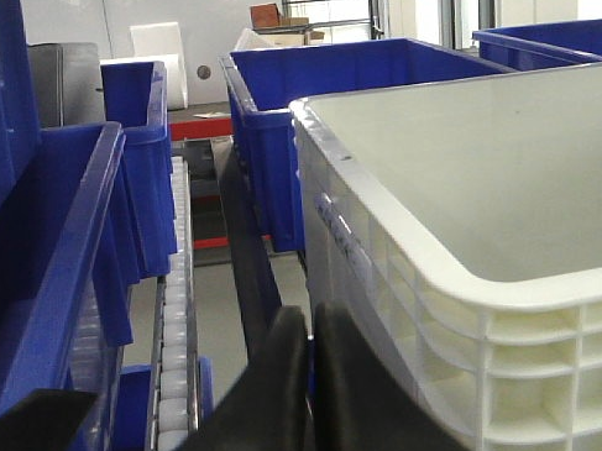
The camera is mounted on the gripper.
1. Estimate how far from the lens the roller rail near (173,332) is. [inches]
Measured from the camera, the roller rail near (173,332) is 23.6 in away.
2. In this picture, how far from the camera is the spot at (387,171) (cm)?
From the lens, the spot at (387,171) is about 45.3 cm away.
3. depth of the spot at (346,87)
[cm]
The camera is separated from the spot at (346,87) by 107.6 cm.
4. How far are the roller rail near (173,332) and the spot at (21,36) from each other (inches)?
The straight-line distance between the roller rail near (173,332) and the spot at (21,36) is 11.6 in.
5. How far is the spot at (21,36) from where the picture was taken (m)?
The spot at (21,36) is at a depth of 0.500 m.
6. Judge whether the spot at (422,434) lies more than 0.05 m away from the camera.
Yes.
